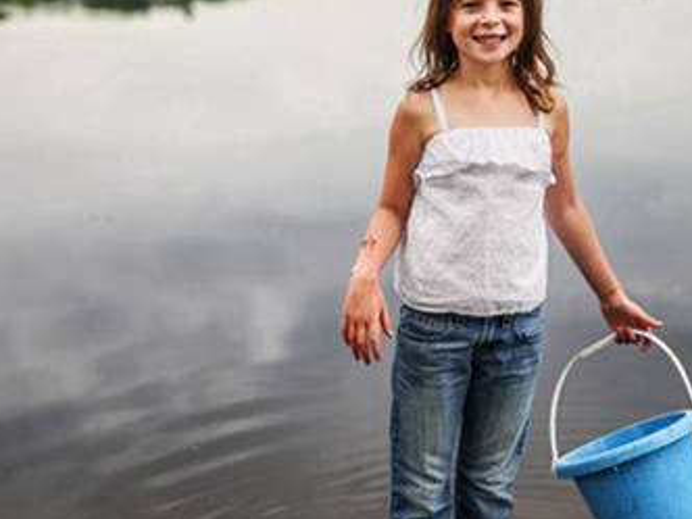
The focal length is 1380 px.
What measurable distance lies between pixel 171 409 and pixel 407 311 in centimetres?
248

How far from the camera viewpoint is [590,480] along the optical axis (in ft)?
13.6

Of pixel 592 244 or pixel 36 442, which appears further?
pixel 36 442

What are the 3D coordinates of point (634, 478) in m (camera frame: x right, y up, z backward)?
(0.83, -0.63, -4.08)

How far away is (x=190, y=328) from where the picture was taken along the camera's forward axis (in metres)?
7.43

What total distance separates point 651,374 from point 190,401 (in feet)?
7.62

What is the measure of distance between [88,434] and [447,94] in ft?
8.89

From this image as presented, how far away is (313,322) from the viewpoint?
25.0 ft

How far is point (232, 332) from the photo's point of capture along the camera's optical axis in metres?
7.39

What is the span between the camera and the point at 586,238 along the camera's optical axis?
434cm

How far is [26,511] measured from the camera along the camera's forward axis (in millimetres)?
5242

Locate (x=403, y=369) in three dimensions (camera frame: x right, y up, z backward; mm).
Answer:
(167, -322, -4099)

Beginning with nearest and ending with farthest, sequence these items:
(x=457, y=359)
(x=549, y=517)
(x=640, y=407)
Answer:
(x=457, y=359) < (x=549, y=517) < (x=640, y=407)

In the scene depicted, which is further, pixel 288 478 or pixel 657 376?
pixel 657 376

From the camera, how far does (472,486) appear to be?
4.21m

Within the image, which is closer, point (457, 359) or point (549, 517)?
point (457, 359)

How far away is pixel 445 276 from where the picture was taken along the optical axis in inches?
156

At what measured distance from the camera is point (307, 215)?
998 cm

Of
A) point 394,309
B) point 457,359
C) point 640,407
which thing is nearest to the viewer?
point 457,359

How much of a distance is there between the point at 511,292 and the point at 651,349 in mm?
3628

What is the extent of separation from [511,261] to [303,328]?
359 cm

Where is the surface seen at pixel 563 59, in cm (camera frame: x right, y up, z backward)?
(314, 289, -1981)

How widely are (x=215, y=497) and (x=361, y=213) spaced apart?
4.93m
